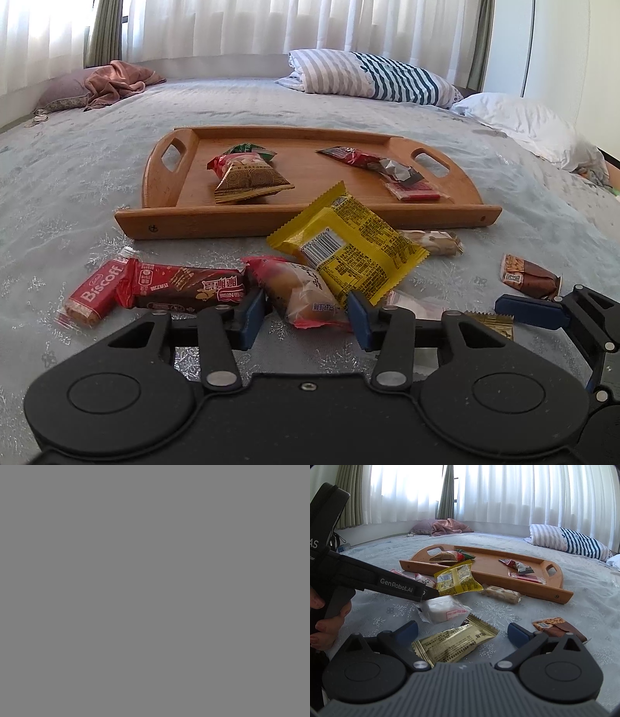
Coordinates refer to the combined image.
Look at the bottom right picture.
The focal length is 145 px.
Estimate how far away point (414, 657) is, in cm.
6.1
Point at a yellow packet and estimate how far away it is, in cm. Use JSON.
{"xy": [457, 579], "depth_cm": 22.2}
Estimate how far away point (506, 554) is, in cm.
45.6
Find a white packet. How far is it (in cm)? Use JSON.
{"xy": [443, 609], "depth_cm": 16.1}
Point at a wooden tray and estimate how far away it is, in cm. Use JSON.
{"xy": [560, 594], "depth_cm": 20.8}
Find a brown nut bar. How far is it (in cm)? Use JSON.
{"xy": [560, 627], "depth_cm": 13.7}
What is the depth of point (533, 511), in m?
1.319
